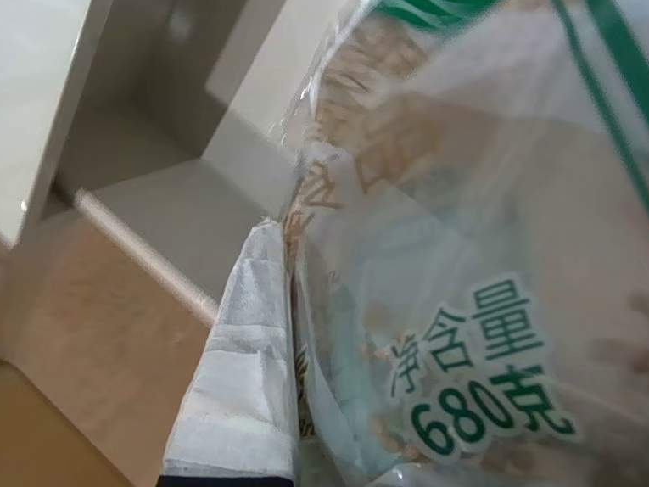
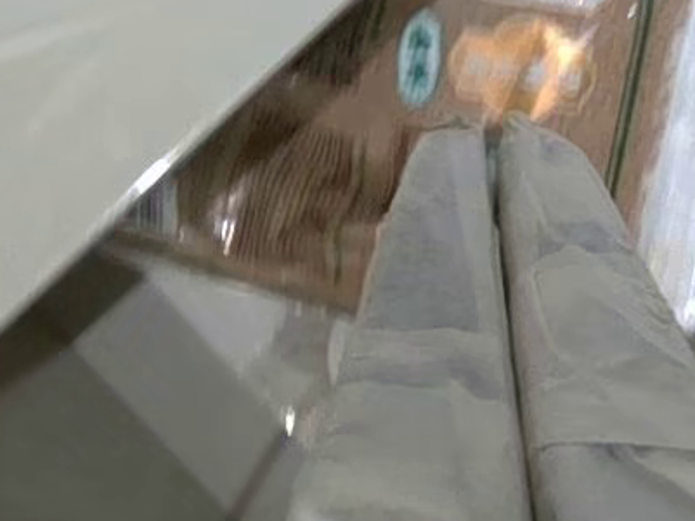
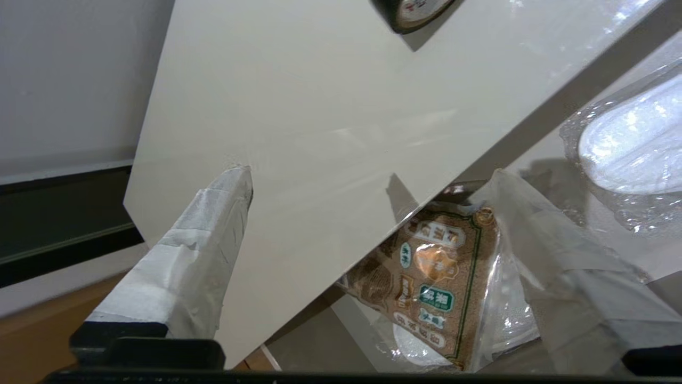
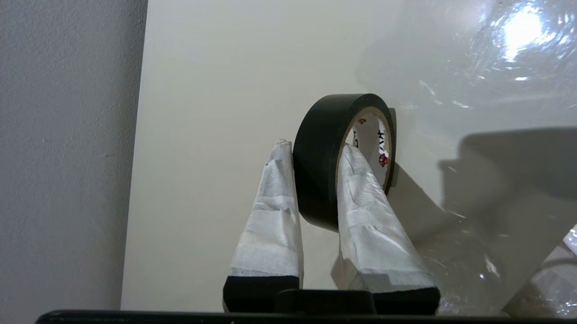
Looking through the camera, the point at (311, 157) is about 12.2 cm away.
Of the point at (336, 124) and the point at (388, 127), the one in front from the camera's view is the point at (336, 124).
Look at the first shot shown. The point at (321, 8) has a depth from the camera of 45.8 cm.
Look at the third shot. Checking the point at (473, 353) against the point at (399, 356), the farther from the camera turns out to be the point at (399, 356).
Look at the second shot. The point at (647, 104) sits 44.7 cm from the camera.
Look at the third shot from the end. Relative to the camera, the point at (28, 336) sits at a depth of 58.1 cm.
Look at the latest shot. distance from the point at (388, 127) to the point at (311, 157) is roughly 6.5 cm
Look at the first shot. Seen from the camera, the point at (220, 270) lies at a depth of 45.1 cm.
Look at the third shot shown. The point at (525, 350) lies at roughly 42.7 cm from the camera.
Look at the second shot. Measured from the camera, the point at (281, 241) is 51.0 cm away.
